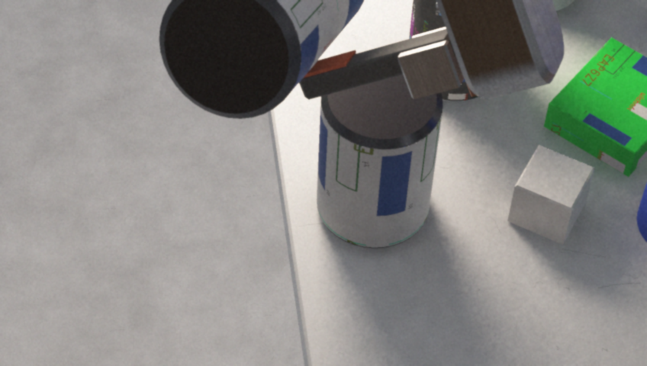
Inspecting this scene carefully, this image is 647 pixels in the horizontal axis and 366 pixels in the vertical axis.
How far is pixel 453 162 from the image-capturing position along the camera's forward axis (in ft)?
3.463

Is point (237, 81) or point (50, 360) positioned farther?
point (50, 360)

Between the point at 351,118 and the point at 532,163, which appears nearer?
the point at 351,118

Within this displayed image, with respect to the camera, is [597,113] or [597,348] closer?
[597,348]

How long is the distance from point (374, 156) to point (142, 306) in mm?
912

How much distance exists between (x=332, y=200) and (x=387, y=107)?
8.0cm

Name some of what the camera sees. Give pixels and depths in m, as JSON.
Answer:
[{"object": "can", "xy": [377, 162], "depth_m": 0.935}, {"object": "box", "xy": [606, 107], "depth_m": 1.054}]

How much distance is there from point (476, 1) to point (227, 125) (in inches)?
51.23

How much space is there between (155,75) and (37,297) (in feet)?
1.187

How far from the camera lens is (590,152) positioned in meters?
1.061

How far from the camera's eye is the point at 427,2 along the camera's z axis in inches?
40.27

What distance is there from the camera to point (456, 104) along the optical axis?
1.087 m

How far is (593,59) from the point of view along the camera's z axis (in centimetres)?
108.1

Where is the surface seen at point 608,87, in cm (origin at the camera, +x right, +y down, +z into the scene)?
(19.4, -6.5, 106.6)

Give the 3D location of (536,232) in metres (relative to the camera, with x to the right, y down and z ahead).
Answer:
(0.139, 0.032, 1.019)

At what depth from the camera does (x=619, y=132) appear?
3.417 feet

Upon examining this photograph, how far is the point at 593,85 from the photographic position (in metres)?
1.067

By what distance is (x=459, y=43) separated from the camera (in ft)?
2.258
